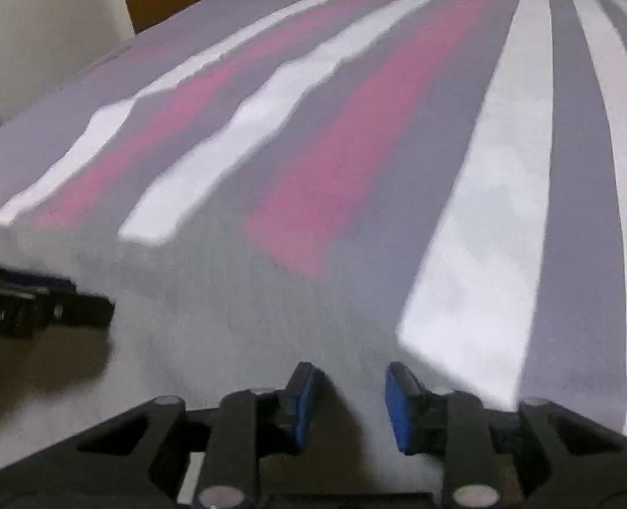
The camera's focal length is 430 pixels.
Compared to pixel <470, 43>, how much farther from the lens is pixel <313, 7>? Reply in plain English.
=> 21.2 cm.
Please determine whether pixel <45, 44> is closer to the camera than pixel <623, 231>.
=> no
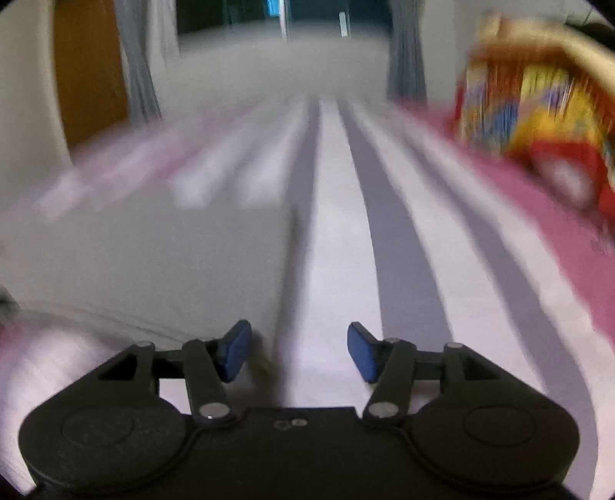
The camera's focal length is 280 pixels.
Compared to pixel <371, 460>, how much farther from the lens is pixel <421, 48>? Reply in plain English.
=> 135.1 cm.
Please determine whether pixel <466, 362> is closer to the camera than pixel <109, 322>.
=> yes
